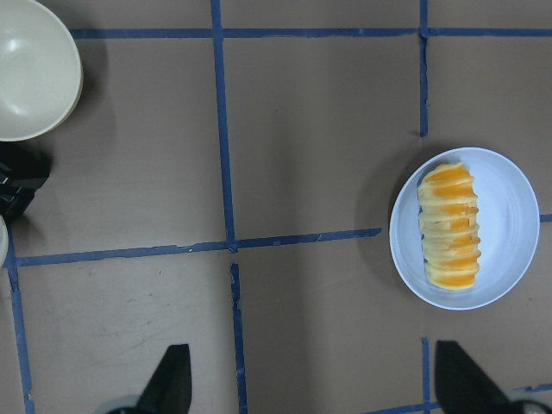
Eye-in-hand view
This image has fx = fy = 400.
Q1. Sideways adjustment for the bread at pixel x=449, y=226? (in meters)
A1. 0.182 meters to the right

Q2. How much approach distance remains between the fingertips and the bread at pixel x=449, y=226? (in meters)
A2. 0.303 meters

